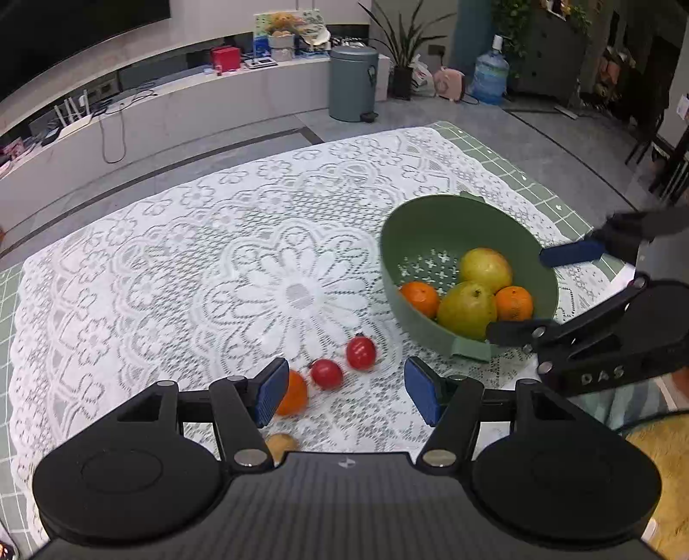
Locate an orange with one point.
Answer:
[295, 394]

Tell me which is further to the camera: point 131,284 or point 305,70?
point 305,70

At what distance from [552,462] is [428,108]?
7.121 ft

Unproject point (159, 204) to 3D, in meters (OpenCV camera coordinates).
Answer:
(-0.313, -0.140, 0.463)

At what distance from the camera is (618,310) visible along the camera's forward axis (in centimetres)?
11.2

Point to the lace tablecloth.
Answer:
[206, 275]

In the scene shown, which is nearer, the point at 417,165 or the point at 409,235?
the point at 409,235

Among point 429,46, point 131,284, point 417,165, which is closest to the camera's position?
point 131,284

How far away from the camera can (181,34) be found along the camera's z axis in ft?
3.727

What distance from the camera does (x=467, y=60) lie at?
6.681 ft

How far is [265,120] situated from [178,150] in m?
0.502

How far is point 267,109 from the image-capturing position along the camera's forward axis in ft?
4.984

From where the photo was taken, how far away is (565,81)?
220.1 centimetres

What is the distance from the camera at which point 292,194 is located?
1.574ft

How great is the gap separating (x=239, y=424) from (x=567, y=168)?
7.071 feet

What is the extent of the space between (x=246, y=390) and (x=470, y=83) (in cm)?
281.0

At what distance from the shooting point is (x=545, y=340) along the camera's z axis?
144mm

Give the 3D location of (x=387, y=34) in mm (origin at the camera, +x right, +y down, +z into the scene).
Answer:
(266, -1612, 1566)

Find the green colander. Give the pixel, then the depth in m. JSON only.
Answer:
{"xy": [430, 215], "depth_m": 0.371}

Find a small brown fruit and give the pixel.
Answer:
[280, 443]

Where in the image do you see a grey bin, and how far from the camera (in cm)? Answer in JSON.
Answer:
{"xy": [353, 82], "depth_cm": 139.7}

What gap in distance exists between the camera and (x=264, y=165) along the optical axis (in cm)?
53.2
